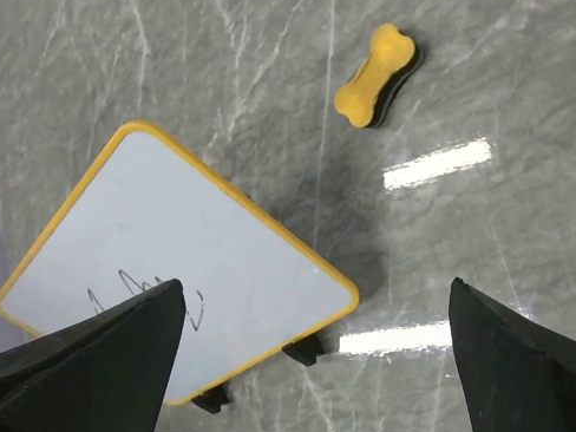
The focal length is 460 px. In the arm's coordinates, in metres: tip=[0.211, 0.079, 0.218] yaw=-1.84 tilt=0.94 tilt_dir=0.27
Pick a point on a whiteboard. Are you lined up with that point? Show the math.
Whiteboard: pixel (151, 217)
Where the gripper would land if lowered straight down: (501, 234)
Error right in the picture ≈ -0.206 m
Error up in the picture ≈ 0.011 m
Picture right, in the arm's axes = (cos(yaw), sin(yaw)) = (cos(-1.84), sin(-1.84)) = (-0.266, -0.964)
Picture up, in the arm's axes = (-sin(yaw), cos(yaw)) = (0.964, -0.266)
Move = error right × picture right + error up × picture up = -0.206 × (-0.266, -0.964) + 0.011 × (0.964, -0.266) = (0.065, 0.196) m
Goal = tip + move = (0.211, 0.079) + (0.065, 0.196) = (0.276, 0.275) m
Distance to move = √(0.065² + 0.196²) = 0.206 m
Lined up (within 0.02 m)? 0.206 ≥ 0.02, so no
